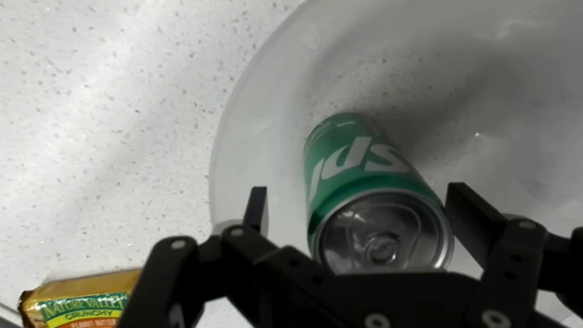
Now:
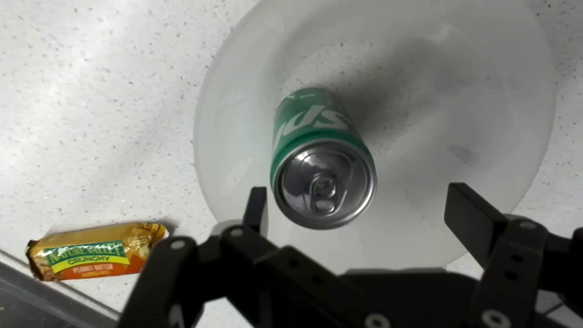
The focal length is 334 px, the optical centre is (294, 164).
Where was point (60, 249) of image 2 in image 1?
[56, 303]
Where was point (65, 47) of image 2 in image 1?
[63, 72]
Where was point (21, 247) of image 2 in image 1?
[14, 297]
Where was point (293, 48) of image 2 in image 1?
[326, 67]
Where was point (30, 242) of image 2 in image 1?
[23, 294]
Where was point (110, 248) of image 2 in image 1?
[113, 300]
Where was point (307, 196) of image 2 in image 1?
[357, 261]
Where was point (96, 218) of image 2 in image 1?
[98, 264]
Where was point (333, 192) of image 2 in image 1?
[394, 256]
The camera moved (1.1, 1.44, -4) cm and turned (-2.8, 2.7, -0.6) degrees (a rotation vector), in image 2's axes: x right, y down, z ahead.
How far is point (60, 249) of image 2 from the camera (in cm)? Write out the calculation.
Same point in image 1: (56, 303)
Lens distortion: small
Corrected for the turn = (56, 303) rotated by (2.8, -2.7, 0.6) degrees = (35, 286)
Shift in y = 286 − 249 = 37 px
Pixels from centre = 286 − 164 = 122 px
Depth = (focal length × move down − pixels from centre × move ahead) / shift = (334 × 1.44 − 122 × (-4)) / 37 = (480.96 − (-488)) / 37 = 968.96 / 37 = 26.2 cm
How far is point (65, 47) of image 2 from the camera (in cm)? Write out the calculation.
Same point in image 1: (63, 72)
Lens distortion: small
Corrected for the turn = (63, 72) rotated by (2.8, -2.7, 0.6) degrees = (36, 48)
Shift in x = 36 − 65 = -29 px
Pixels from centre = 36 − 294 = -258 px
Depth = (focal length × move right − pixels from centre × move ahead) / shift = (334 × 1.1 − (-258) × (-4)) / (-29) = (367.4 − 1032) / (-29) = -664.6 / (-29) = 22.9 cm
